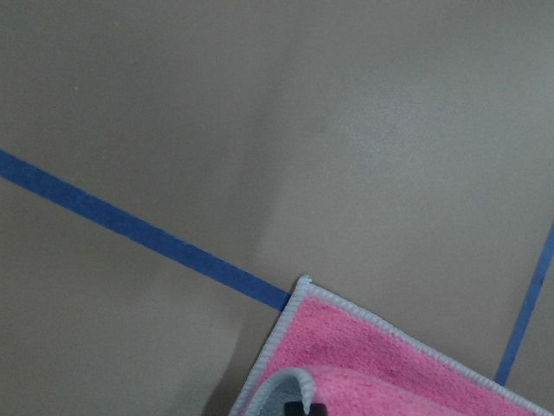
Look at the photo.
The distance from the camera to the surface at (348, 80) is 221 millimeters.
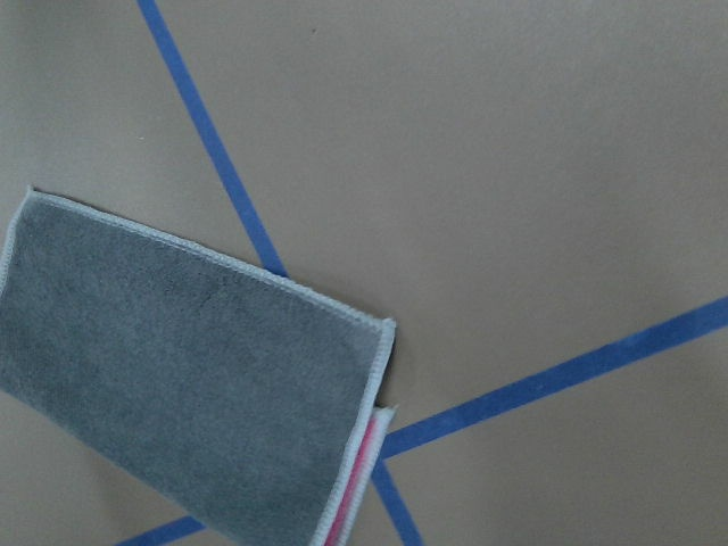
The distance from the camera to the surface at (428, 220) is 220 millimeters.
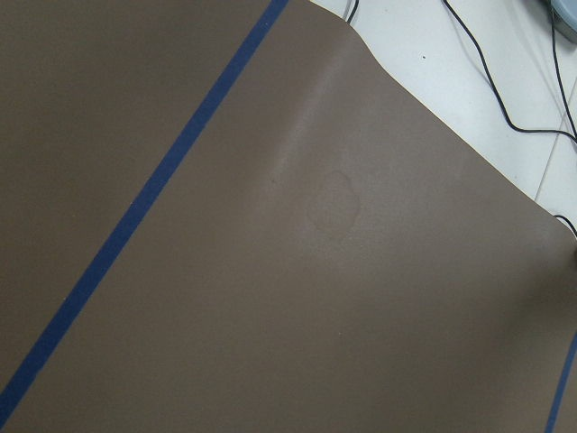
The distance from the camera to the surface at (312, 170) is 309 millimeters.
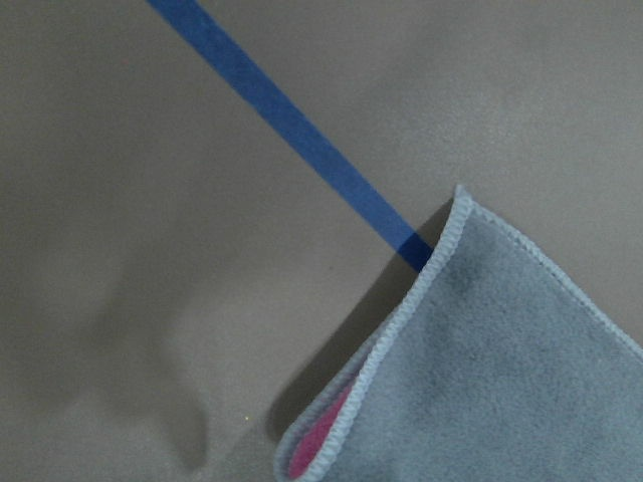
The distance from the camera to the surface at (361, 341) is 174 millimeters.
